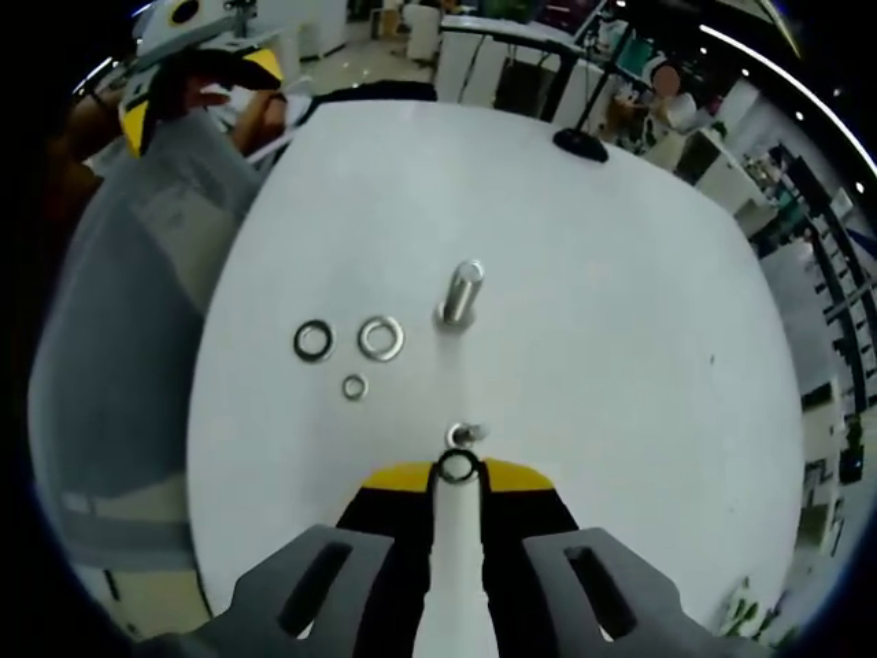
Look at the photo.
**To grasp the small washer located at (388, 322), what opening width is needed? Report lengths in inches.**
roughly 1.4 inches

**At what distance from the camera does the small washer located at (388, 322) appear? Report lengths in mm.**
I'd say 227 millimeters.

